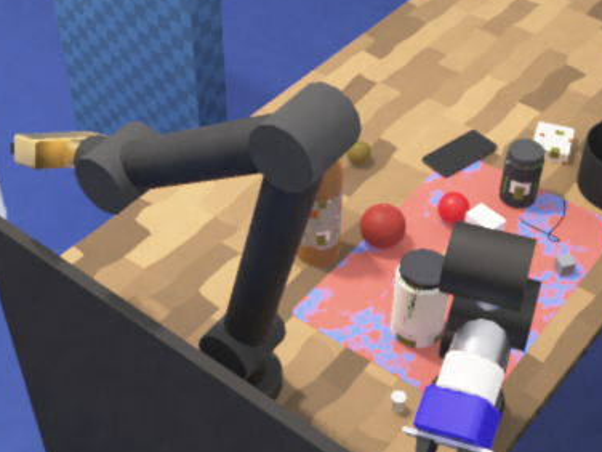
Query: distance from camera to the jar @ (418,298), in metres?
Result: 1.50 meters
Query: Pick the farther one: the ball @ (452,207) or the spot at pixel (231,351).
Result: the ball @ (452,207)
Query: What's the difference between how far the spot at pixel (468,82) is and how far the spot at pixel (412,239) is from the camera, in metres?
Result: 0.34 meters
Query: Distance from camera: which is greater, the spot at pixel (138,138) or the spot at pixel (397,230)?
Result: the spot at pixel (397,230)
Query: Which of the spot at pixel (554,157) and the spot at pixel (332,423) is the camera farther from?
Result: the spot at pixel (554,157)
